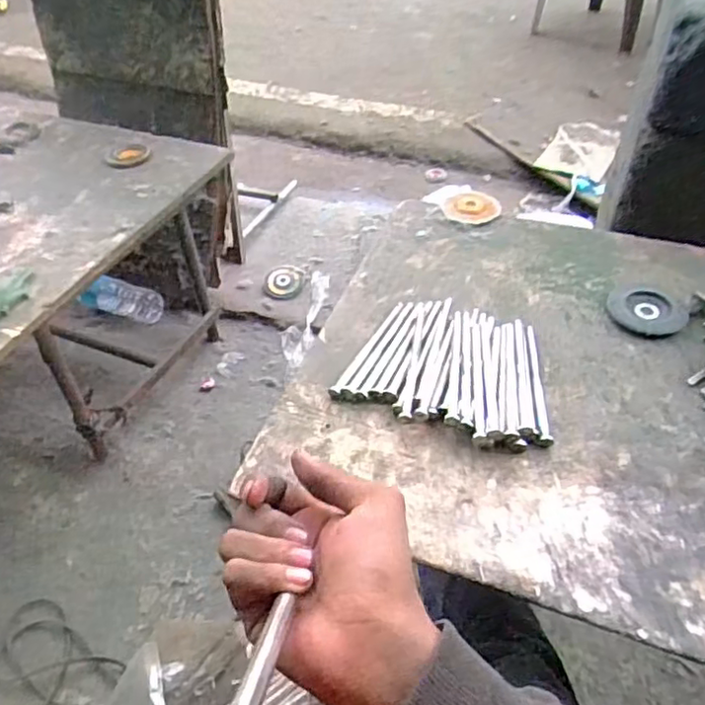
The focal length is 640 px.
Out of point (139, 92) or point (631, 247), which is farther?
point (139, 92)

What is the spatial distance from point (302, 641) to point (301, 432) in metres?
0.416

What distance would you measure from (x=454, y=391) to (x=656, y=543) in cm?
24.6

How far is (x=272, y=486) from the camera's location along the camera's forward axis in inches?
13.92

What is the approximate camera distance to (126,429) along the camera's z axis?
4.011ft

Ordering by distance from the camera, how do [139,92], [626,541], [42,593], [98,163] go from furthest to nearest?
[139,92] > [98,163] > [42,593] > [626,541]

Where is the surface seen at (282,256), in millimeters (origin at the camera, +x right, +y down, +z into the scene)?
(-169, -234, 1556)

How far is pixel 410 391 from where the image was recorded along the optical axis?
71.5 centimetres

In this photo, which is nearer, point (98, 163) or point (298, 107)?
point (98, 163)

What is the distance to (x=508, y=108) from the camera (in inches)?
85.33

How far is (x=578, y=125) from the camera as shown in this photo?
204.2cm

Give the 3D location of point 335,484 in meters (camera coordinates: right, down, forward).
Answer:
(-0.009, 0.069, 0.333)

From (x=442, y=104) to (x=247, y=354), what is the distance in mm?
1344

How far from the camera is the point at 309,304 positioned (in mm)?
1419

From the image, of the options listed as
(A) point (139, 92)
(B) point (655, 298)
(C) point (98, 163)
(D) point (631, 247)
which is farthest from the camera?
(A) point (139, 92)

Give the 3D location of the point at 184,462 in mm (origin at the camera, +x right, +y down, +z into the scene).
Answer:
(-313, 205, 1192)

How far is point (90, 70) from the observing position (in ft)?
4.360

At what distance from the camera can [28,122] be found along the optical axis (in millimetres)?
1333

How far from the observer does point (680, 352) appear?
29.72 inches

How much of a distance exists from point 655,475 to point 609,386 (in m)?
0.118

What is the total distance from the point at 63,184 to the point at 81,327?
0.400 m

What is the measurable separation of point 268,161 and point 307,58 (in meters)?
0.840

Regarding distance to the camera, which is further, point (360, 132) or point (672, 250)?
point (360, 132)
